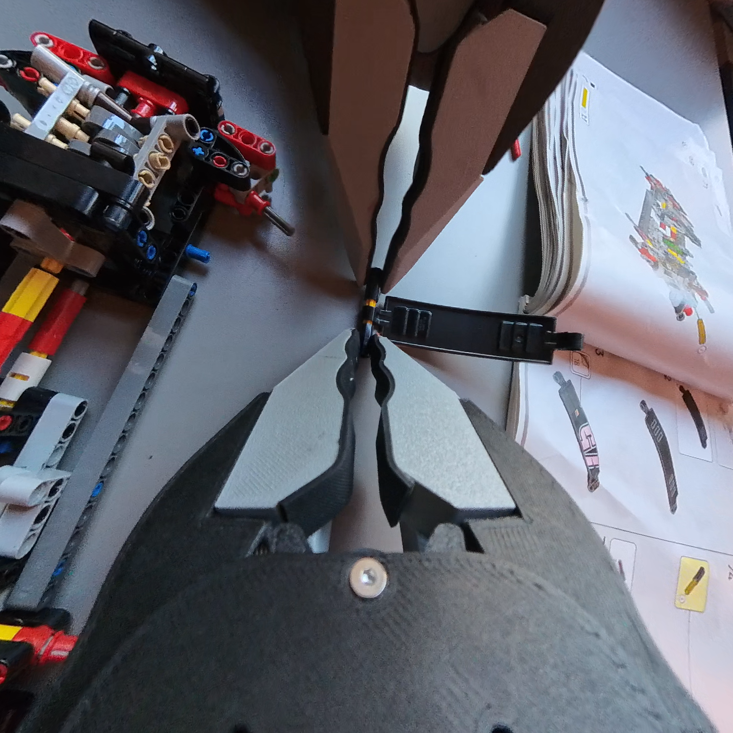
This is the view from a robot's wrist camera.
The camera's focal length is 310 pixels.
does the camera sit more than 41 cm from the surface at 529,278
[A] Yes [B] No
Answer:
B
does the camera sit more than 6 cm from the surface at 18,474
[A] No [B] Yes
Answer:
B
does the camera sit more than 30 cm from the surface at 294,251
[A] No [B] Yes
Answer:
A
does the camera sit more than 7 cm from the surface at 41,123
[A] No [B] Yes
Answer:
B
does the camera sit more than 30 cm from the surface at 100,542
[A] Yes [B] No
Answer:
B
does the camera sit more than 9 cm from the surface at 372,476
[A] No [B] Yes
Answer:
B
